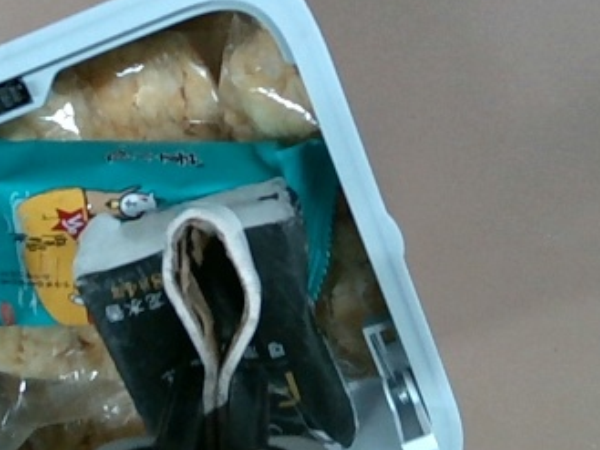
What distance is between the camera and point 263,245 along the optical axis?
15.4 centimetres

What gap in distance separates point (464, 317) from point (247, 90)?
0.544 feet

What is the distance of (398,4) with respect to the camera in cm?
26.6

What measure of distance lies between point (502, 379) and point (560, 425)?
0.04 m

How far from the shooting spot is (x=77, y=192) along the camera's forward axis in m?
0.17

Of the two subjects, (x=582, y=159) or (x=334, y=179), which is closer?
(x=334, y=179)

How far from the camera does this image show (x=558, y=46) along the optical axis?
0.893 feet

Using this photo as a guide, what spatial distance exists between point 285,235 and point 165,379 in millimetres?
44

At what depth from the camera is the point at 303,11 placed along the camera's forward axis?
6.06 inches

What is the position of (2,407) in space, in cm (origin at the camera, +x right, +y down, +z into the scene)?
(-9.0, 5.5, 21.6)

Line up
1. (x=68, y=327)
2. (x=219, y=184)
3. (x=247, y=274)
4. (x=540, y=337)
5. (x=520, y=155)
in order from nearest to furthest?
(x=247, y=274) → (x=219, y=184) → (x=68, y=327) → (x=520, y=155) → (x=540, y=337)

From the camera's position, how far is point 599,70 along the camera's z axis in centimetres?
27.6

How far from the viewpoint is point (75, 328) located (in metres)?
0.20

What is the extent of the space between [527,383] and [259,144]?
19.2 centimetres

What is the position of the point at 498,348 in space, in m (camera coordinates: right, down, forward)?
(0.085, 0.052, 0.314)

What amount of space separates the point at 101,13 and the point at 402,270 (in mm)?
92

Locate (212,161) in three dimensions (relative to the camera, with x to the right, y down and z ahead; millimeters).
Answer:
(-23, -17, 183)

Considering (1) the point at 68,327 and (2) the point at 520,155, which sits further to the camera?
(2) the point at 520,155

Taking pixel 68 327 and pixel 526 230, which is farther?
pixel 526 230

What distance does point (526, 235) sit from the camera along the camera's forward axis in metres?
0.30

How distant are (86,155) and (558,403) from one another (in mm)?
240

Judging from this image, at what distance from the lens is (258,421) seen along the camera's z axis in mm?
138

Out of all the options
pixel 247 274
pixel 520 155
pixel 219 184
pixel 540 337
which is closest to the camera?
pixel 247 274
